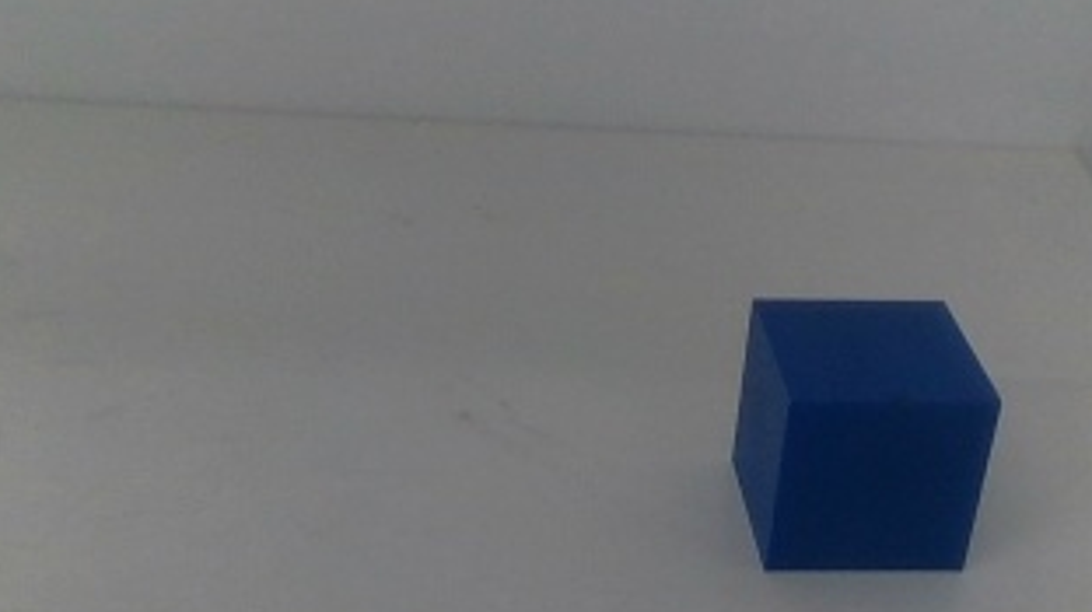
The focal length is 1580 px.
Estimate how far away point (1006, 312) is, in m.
0.539
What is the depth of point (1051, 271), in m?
0.568
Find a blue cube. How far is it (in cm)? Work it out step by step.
Pixel: (859, 435)
Opposite edges: (868, 302), (868, 568)
Span in pixels = 568 - 302 = 266 px
Real span ≈ 6.9 cm
Depth = focal length · real span / span in pixels = 1580 · 6.9 / 266 = 41.0 cm
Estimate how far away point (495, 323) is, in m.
0.504
